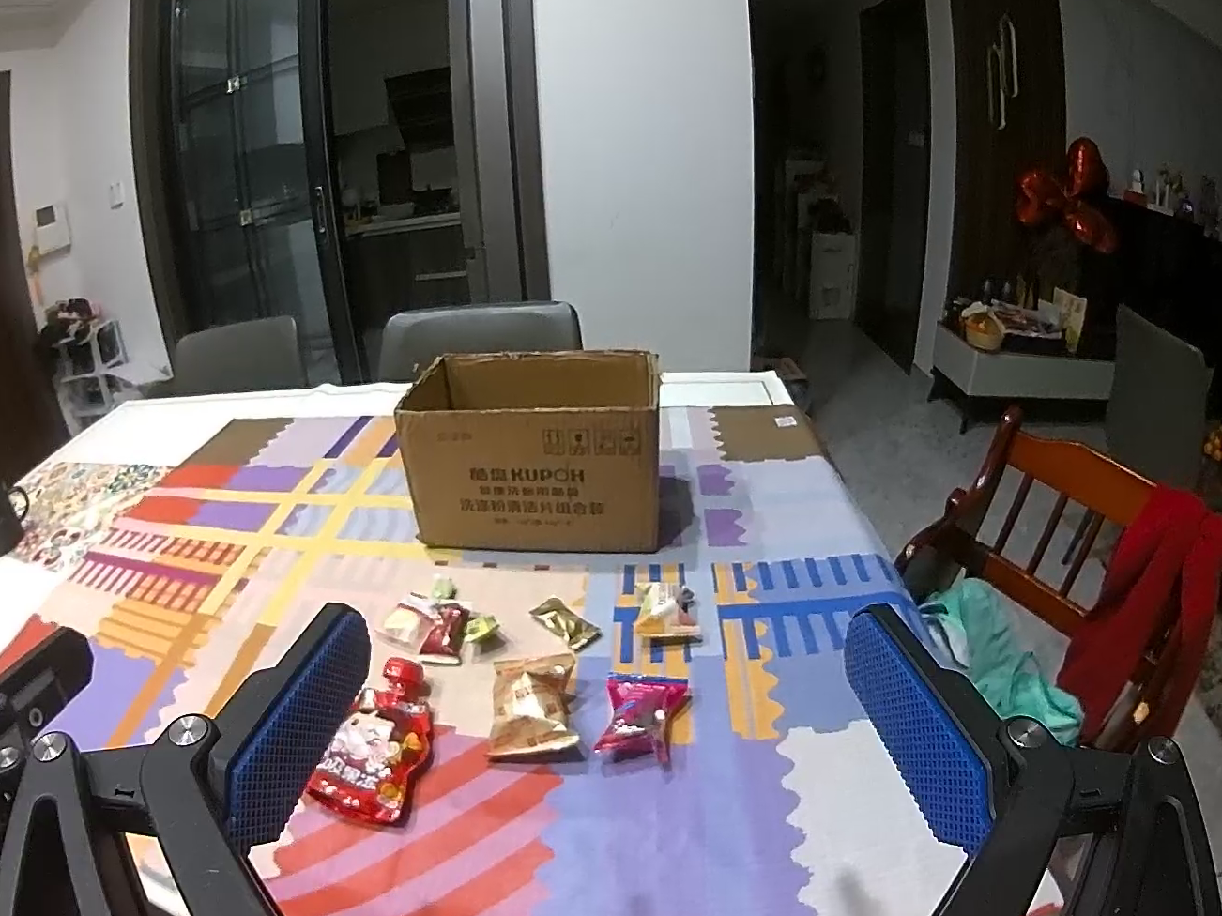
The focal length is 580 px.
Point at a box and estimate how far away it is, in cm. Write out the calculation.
Pixel: (523, 451)
Edges: (401, 451), (657, 451)
Span in the image = 657 - 401 = 256 px
Real span ~ 22.6 cm
Depth = focal length * real span / span in the image = 580 * 22.6 / 256 = 51.2 cm
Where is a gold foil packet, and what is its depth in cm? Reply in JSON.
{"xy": [554, 617], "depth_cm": 45.6}
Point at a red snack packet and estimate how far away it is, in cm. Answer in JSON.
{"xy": [372, 760], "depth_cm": 31.9}
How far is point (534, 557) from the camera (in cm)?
54.1
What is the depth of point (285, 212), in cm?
167.5
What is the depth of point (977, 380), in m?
2.053
